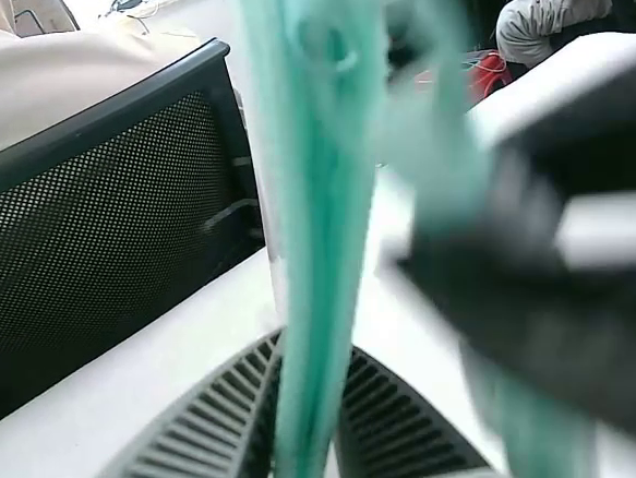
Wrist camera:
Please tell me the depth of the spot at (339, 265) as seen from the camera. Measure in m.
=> Depth: 0.083 m.
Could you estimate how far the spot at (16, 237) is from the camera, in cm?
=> Roughly 38.7 cm.
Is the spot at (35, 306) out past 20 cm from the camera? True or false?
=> True.
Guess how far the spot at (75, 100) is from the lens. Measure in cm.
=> That's 43.0 cm.
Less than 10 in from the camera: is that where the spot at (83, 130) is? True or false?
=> False.
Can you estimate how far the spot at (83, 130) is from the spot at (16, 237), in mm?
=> That's roughly 97 mm.
